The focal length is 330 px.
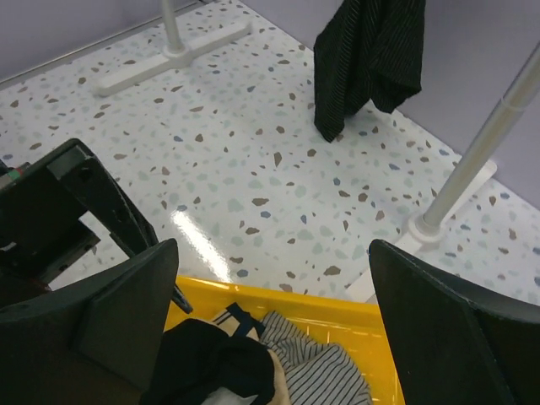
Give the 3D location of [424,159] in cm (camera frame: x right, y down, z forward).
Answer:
(26.2, -8.6, 58.4)

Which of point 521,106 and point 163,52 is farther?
point 163,52

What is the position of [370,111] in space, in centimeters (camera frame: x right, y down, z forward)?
(18.2, -18.5, 64.1)

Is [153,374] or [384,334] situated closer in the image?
[153,374]

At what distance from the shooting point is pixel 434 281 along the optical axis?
9.3 centimetres

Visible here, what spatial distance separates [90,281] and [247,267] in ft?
1.273

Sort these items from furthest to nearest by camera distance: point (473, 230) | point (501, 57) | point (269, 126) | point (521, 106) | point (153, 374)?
point (269, 126) > point (473, 230) > point (501, 57) > point (153, 374) > point (521, 106)

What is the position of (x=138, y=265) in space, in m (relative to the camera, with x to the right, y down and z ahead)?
(-0.046, 0.019, 0.109)

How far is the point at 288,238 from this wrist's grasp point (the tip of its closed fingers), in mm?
354

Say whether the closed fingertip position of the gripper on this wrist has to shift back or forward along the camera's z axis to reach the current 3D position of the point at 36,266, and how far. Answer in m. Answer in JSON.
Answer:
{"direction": "forward", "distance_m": 0.069}

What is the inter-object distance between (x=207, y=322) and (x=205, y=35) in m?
0.608

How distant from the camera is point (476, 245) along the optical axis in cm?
50.3

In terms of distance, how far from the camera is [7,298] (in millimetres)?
200

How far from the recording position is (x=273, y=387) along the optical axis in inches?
12.45

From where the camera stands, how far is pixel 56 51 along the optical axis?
0.743 metres

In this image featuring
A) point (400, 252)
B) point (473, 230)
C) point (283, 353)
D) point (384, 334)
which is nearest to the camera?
point (400, 252)

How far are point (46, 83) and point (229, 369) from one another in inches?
26.47

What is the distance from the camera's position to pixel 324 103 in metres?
0.560

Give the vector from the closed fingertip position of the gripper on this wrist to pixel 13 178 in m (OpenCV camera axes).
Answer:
(-0.129, -0.032, 0.013)

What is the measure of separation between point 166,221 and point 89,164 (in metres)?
0.349

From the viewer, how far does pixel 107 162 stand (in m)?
0.564

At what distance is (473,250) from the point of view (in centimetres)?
49.9

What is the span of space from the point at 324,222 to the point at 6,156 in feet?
1.816

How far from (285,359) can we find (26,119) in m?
0.627

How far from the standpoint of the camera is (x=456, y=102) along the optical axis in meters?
0.548

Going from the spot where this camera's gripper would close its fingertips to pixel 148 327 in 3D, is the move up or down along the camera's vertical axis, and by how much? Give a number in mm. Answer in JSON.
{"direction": "down", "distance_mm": 24}
